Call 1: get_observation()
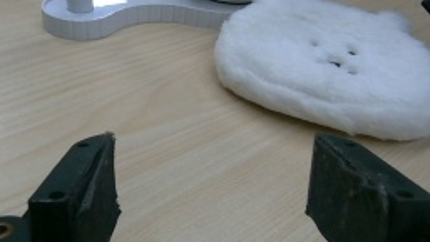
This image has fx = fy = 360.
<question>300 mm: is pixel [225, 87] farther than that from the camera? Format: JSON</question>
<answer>{"value": false}</answer>
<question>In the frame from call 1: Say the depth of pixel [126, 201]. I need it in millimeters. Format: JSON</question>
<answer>{"value_mm": 156}</answer>
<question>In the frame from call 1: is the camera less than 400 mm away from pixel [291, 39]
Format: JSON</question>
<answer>{"value": true}</answer>
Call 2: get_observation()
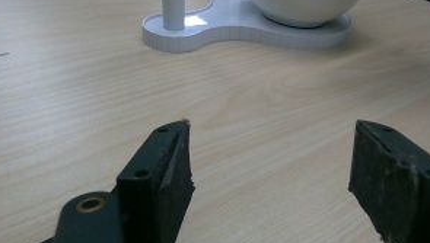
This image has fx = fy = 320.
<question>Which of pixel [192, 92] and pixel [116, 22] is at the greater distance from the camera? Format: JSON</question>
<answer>{"value": "pixel [116, 22]"}</answer>
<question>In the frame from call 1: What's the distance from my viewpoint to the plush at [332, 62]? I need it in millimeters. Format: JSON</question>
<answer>{"value_mm": 240}</answer>
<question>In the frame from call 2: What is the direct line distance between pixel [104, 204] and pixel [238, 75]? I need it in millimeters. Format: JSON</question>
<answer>{"value_mm": 208}</answer>
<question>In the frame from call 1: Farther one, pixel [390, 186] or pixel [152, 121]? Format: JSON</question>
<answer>{"value": "pixel [152, 121]"}</answer>
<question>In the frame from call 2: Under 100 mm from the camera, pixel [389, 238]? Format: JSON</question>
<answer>{"value": true}</answer>
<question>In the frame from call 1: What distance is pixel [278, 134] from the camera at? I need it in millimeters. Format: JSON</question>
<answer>{"value_mm": 213}</answer>
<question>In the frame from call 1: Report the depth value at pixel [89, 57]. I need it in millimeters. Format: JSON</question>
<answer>{"value_mm": 243}</answer>
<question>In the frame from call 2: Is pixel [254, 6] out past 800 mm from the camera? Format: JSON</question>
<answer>{"value": false}</answer>
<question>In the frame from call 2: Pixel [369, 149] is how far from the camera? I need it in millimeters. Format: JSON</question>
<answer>{"value_mm": 86}</answer>
